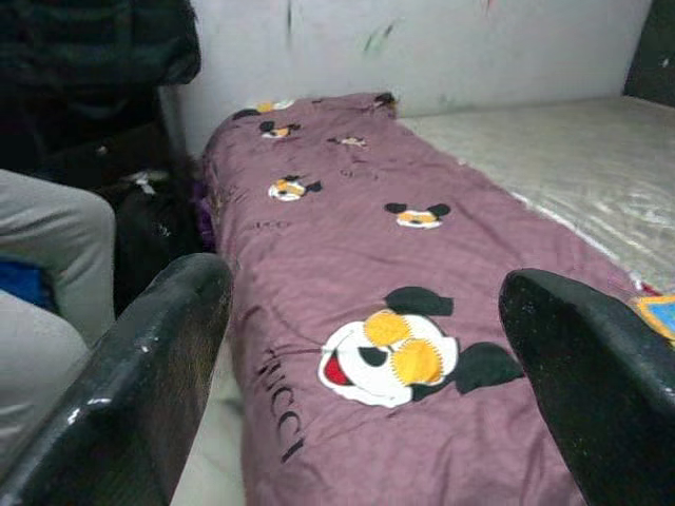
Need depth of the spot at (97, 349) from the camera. about 6.3 centimeters
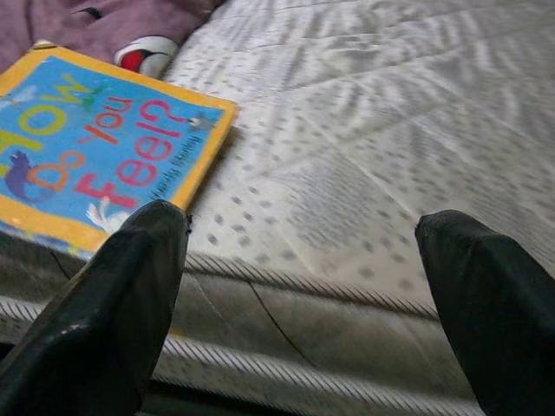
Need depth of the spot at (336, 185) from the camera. about 28.7 centimeters
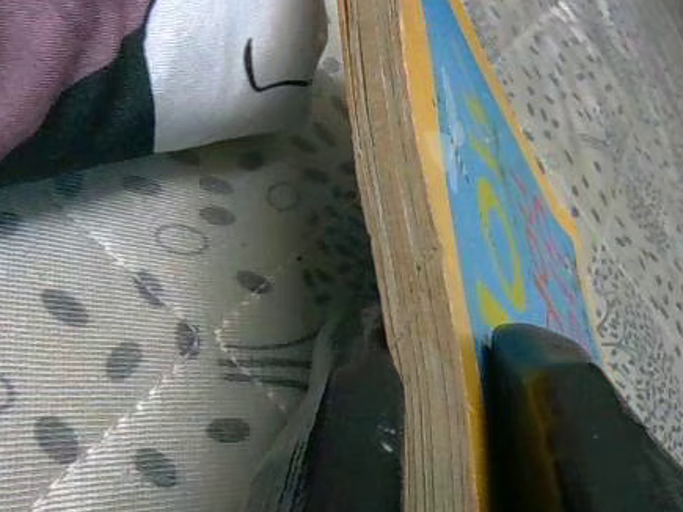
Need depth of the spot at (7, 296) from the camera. about 9.5 centimeters
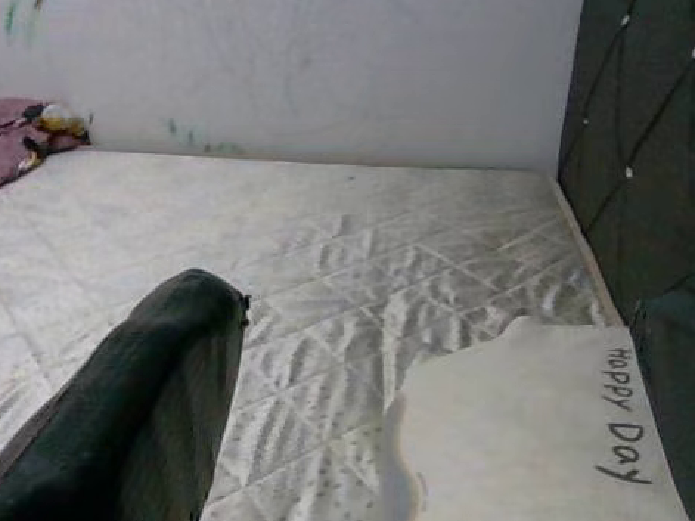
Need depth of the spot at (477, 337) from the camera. about 75.7 centimeters
